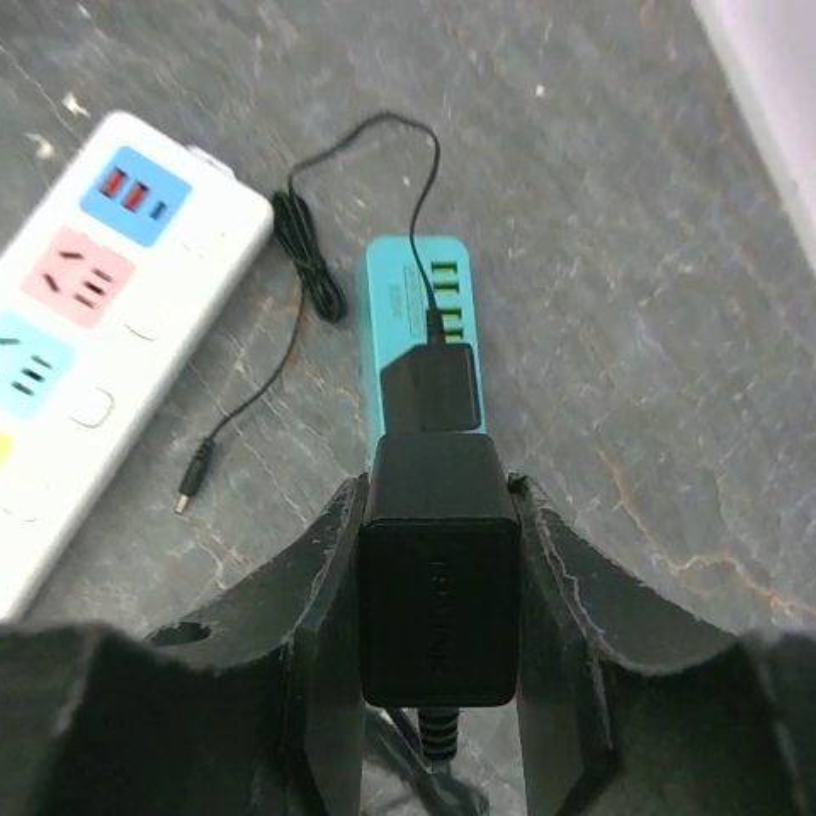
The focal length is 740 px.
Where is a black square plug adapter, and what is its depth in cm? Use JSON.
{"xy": [437, 548], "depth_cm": 12.0}
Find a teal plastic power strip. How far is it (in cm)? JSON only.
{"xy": [388, 288], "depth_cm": 33.0}
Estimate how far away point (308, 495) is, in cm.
34.0
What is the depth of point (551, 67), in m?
0.404
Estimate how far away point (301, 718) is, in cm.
6.9
